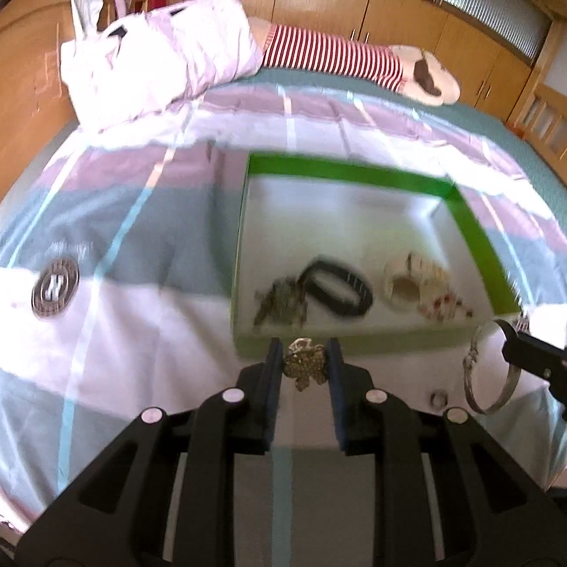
How far should the jaws open to grab the black watch at (342, 308), in cm?
Answer:
Around 6.6 centimeters.
What is the direct line distance between the black watch at (342, 308) and the green-rimmed white box at (359, 215), in cm?
Answer:
Around 14.5 centimeters.
What's the distance to the black watch at (342, 308) from the camera position, in cm?
Answer:
Around 25.6 centimeters.
